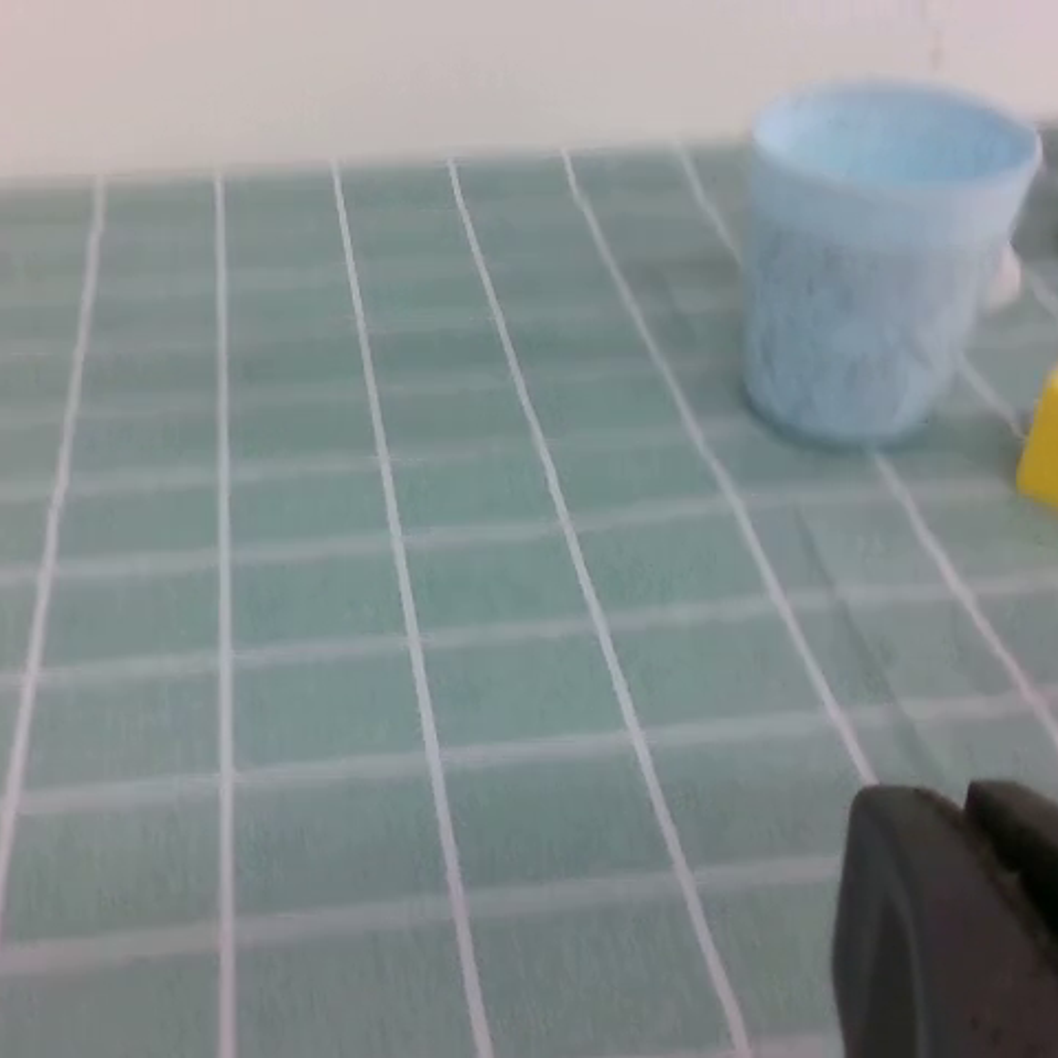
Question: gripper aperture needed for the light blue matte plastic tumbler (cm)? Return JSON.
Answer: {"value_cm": 6.7}

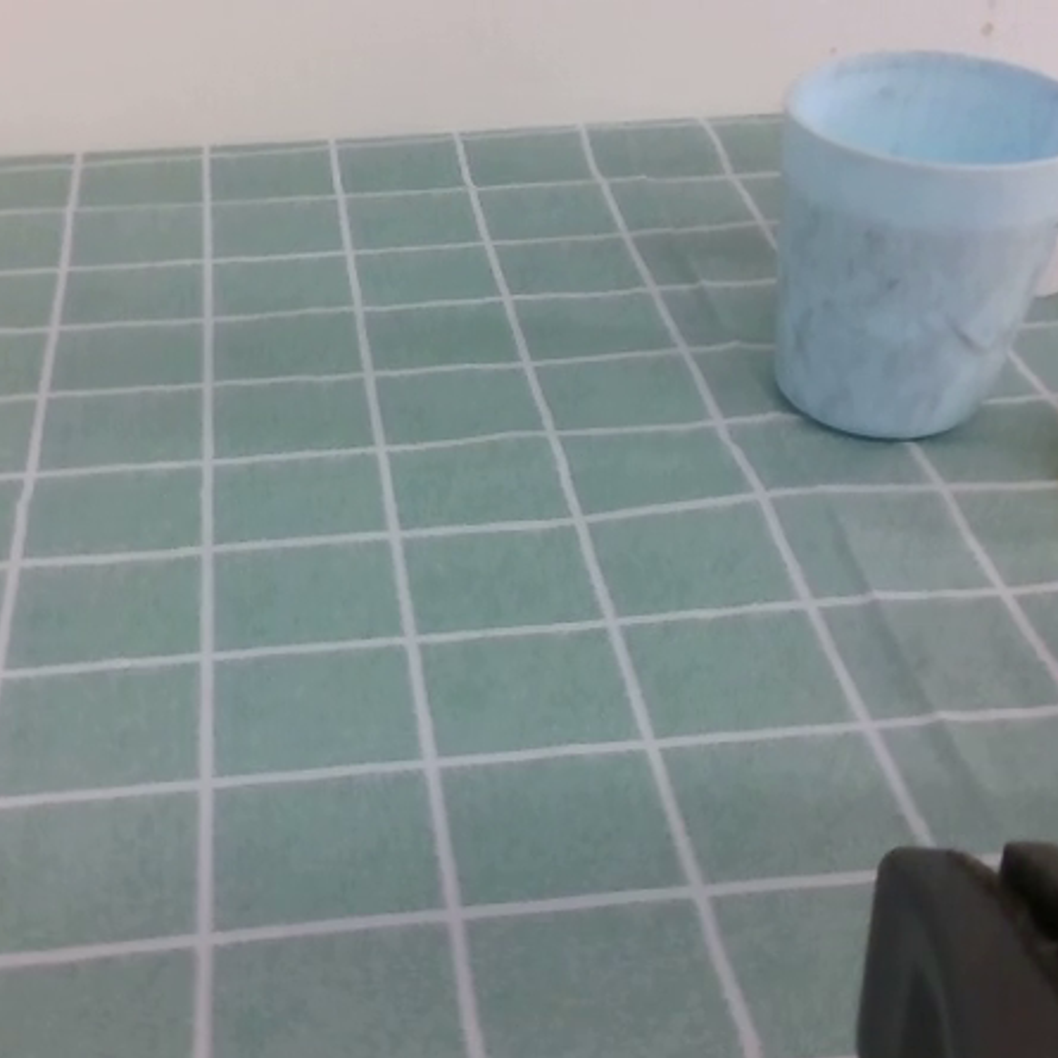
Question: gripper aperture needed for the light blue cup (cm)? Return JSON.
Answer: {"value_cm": 7.1}

